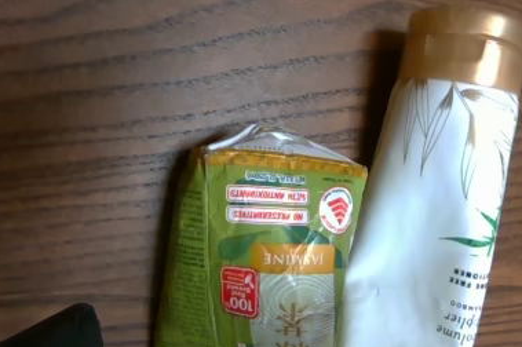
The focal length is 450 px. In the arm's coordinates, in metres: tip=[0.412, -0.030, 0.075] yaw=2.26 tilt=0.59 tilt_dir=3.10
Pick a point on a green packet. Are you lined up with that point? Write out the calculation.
Green packet: at (273, 189)
Going straight down, the gripper lands at: (270, 284)
Gap right in the image: about 0.002 m
Gap up in the image: about 0.027 m
Image right, in the arm's axes = (cos(yaw), sin(yaw)) = (cos(2.26), sin(2.26)) = (-0.636, 0.772)
Image up, in the arm's axes = (-sin(yaw), cos(yaw)) = (-0.772, -0.636)
Move = gap right * image right + gap up * image up = 0.002 * (-0.636, 0.772) + 0.027 * (-0.772, -0.636) = (-0.022, -0.016) m
Target = tip + move = (0.412, -0.030) + (-0.022, -0.016) = (0.390, -0.046) m
Distance to move = sqrt((-0.022)^2 + (-0.016)^2) = 0.027 m
Lined up (within 0.02 m)? 0.027 >= 0.02, so no
